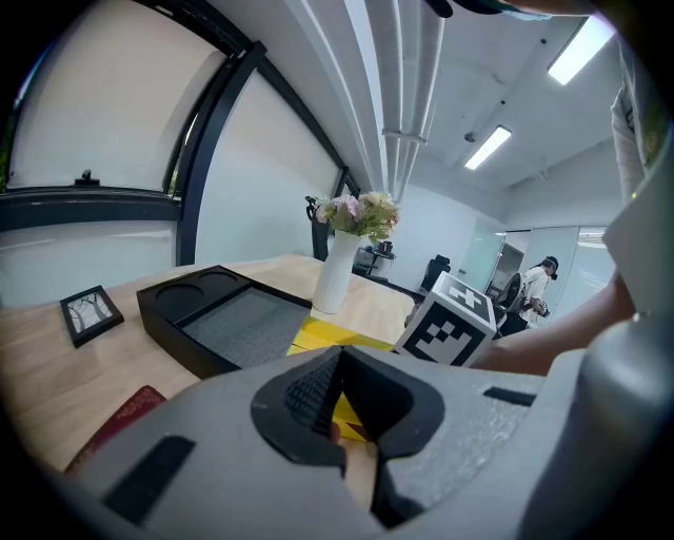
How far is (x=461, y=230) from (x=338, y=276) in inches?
158.29

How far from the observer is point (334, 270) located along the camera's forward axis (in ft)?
1.415

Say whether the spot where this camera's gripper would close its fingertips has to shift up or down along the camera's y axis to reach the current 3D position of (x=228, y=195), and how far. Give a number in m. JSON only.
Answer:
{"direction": "up", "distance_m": 0.466}

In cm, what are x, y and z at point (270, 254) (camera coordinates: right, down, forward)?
(-57.9, -12.5, 129.2)

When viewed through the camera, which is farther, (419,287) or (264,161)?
(419,287)

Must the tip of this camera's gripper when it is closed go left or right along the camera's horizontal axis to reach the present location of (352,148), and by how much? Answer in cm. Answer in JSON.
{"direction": "right", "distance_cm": 13.5}

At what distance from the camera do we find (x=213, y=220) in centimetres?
71.3

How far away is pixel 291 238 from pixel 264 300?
129.4 cm

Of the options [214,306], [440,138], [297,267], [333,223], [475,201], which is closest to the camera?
[214,306]

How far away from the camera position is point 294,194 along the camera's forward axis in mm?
1304

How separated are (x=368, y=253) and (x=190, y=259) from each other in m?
3.152

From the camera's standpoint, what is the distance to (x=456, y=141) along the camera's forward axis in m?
2.085

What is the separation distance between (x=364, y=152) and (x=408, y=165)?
2.024ft

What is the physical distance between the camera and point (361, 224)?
391 millimetres

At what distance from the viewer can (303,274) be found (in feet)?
2.291

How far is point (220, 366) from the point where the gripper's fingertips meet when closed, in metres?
0.155

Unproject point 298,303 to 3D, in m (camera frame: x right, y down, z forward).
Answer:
(-0.085, 0.073, 0.331)

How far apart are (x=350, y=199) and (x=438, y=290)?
33.2cm

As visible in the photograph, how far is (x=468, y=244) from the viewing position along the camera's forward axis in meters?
3.088

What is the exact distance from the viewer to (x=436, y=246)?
3.305 metres

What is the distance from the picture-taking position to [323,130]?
3.836 feet

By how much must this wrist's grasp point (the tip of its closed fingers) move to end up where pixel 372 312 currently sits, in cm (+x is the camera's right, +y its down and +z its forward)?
(11.5, 10.3, 44.5)

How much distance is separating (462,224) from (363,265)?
100.45 inches

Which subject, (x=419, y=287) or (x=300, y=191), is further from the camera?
(x=419, y=287)

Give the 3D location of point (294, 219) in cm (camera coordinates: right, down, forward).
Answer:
(-41.5, -47.0, 144.7)

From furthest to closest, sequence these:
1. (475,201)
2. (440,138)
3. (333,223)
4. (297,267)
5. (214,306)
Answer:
(475,201) → (440,138) → (297,267) → (333,223) → (214,306)

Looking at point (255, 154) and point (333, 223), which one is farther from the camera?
point (255, 154)
